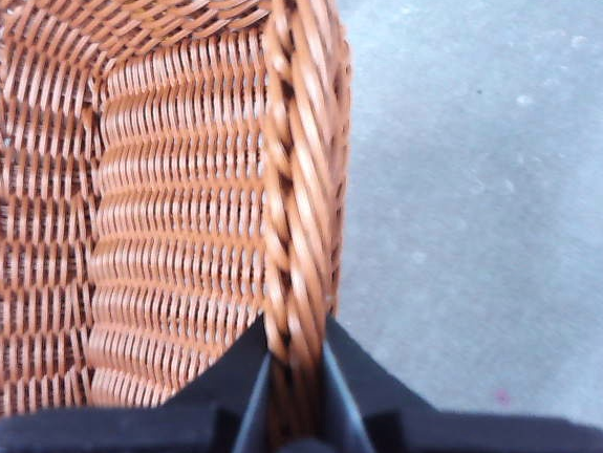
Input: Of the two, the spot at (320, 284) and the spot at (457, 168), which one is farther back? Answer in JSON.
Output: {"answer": "spot at (457, 168)"}
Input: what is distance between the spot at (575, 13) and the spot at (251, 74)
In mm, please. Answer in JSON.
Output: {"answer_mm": 424}
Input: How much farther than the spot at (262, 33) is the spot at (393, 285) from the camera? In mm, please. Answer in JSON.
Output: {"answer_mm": 206}
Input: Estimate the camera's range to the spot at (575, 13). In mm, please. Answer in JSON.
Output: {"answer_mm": 464}
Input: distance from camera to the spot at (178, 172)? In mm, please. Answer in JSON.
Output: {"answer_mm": 208}
